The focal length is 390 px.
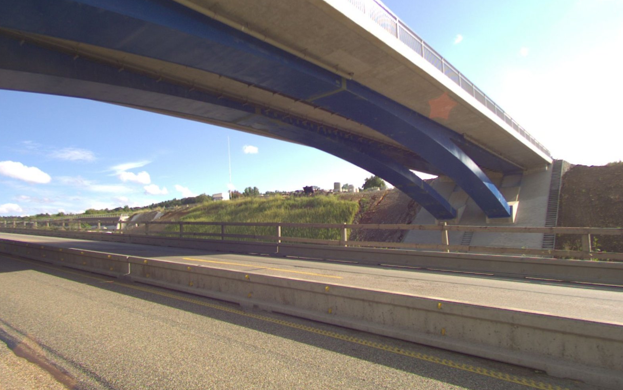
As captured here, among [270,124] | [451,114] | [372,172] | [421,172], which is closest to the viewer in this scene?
[270,124]

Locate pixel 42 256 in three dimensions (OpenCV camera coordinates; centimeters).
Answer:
(-822, 181, 1152)

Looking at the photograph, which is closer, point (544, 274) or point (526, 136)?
point (544, 274)

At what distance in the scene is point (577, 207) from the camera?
124 ft

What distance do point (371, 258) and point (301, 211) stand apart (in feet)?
152

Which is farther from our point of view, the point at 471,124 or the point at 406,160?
the point at 406,160

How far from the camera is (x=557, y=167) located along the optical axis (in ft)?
147

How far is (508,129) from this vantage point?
29229mm

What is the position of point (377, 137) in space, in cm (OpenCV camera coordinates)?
(462, -388, 2821)

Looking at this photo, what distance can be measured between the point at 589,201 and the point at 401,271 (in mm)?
35515

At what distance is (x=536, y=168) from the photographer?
45384mm

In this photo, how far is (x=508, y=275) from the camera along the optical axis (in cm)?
1016

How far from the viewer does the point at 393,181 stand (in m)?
34.2

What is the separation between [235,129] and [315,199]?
124 ft

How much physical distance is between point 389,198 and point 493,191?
19.9m

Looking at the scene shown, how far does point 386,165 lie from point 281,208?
3475 centimetres

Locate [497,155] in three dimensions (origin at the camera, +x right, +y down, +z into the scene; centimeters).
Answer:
(1600, -335, 3535)

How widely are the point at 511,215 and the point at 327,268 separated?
33538mm

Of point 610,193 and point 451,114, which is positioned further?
point 610,193

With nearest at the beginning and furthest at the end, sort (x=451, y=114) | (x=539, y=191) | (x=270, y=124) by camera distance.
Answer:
(x=270, y=124) → (x=451, y=114) → (x=539, y=191)

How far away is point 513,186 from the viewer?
44653mm

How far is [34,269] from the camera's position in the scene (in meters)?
10.1

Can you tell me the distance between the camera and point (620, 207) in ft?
118
